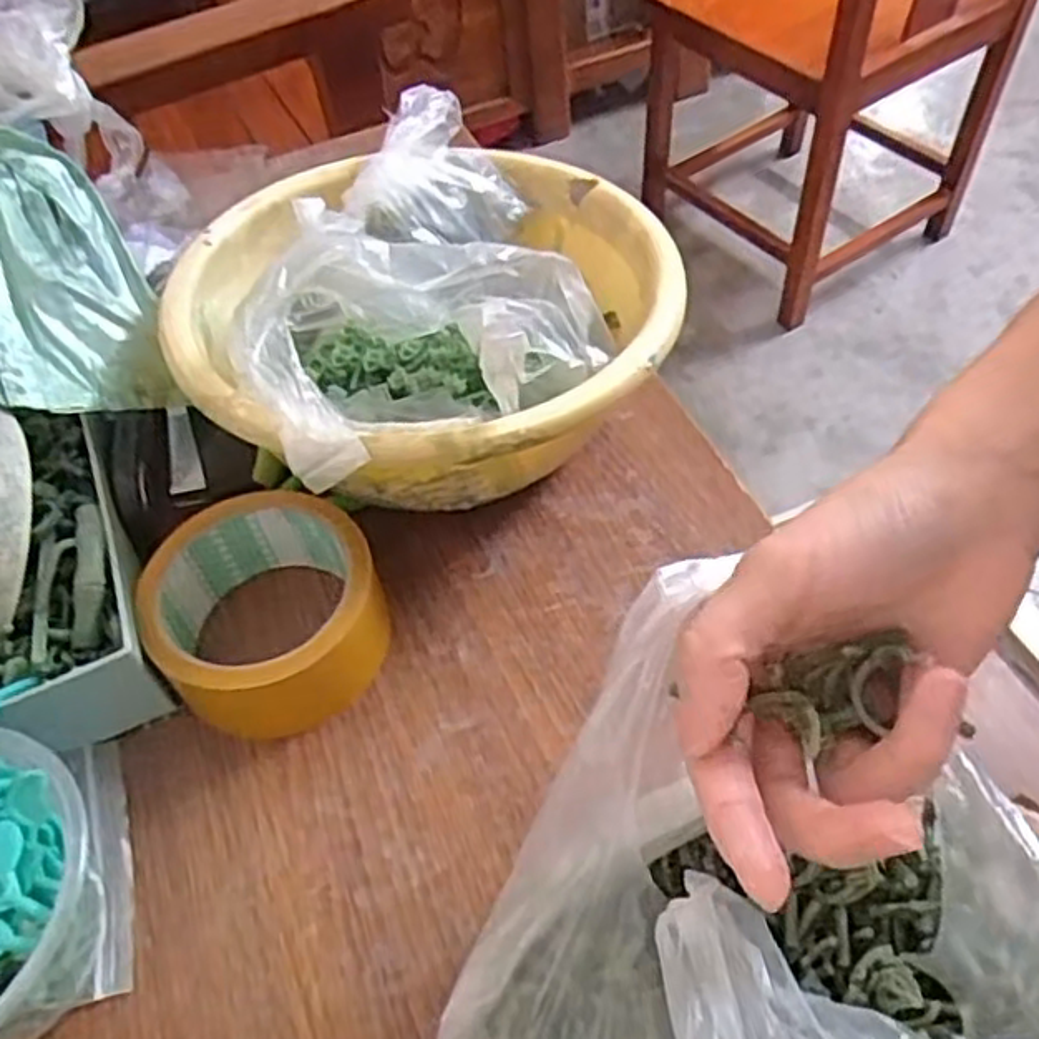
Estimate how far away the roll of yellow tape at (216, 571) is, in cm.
40.5
